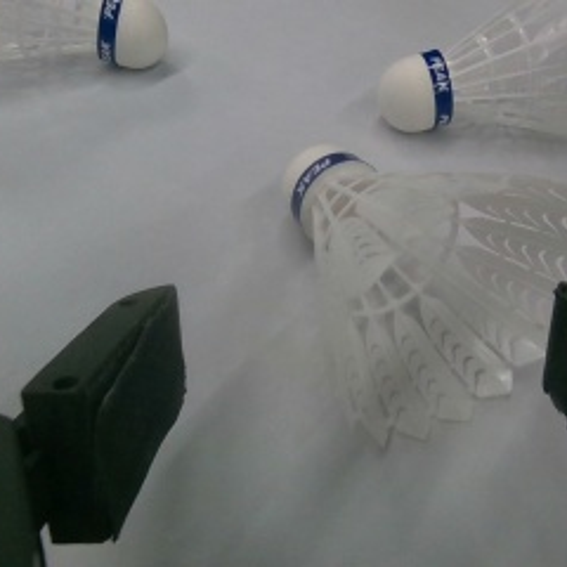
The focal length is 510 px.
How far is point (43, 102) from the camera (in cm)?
18.3
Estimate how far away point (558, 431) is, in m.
0.124
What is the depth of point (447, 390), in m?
0.128
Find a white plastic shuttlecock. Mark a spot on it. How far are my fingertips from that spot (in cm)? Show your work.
Where the fingertips would meet: pixel (358, 317), depth ≈ 11.4 cm
White plastic shuttlecock: pixel (431, 303), depth ≈ 14.1 cm
Ahead = object depth - fingertip depth = 14.1 - 11.4 = 2.7 cm
Right of the fingertips ≈ 2.2 cm
Down from the fingertips ≈ -0.2 cm
Distance = √(ahead² + right² + down²) = √(2.7² + 2.2² + (-0.2)²) = 3.5 cm
